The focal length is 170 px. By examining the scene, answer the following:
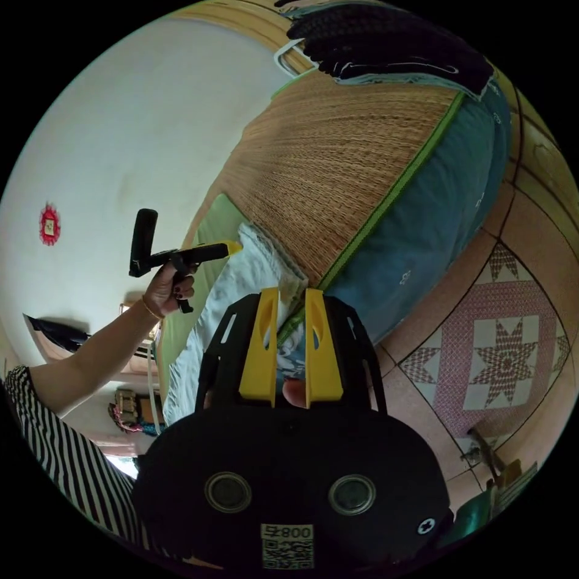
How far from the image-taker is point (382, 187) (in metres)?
0.191

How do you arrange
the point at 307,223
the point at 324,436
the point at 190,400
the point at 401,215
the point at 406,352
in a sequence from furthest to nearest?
the point at 406,352
the point at 190,400
the point at 307,223
the point at 401,215
the point at 324,436

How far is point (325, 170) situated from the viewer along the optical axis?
27.5 centimetres

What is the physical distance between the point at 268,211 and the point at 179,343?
0.780 metres

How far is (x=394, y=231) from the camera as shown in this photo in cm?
19.4

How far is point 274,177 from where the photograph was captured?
0.404m

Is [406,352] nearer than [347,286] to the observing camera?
No

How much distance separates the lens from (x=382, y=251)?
0.206 metres

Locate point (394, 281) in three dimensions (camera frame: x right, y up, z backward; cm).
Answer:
(16.2, 1.4, -23.9)

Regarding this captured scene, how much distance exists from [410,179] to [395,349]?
807mm

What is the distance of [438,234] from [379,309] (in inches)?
6.41

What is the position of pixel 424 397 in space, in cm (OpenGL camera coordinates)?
(64.0, -51.0, -56.8)

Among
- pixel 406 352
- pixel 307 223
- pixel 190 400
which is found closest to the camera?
pixel 307 223

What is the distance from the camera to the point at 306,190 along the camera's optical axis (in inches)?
11.84

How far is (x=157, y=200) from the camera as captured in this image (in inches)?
33.81

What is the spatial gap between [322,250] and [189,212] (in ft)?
3.976

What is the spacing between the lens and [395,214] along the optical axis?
182 mm

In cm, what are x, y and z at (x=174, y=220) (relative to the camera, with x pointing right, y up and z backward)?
(-81.5, 49.6, -102.9)

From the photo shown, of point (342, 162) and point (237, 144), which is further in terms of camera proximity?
point (237, 144)

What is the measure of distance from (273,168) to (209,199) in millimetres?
651

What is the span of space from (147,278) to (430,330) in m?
1.920

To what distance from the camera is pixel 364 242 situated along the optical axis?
19.8 cm

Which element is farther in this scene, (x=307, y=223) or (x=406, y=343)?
(x=406, y=343)
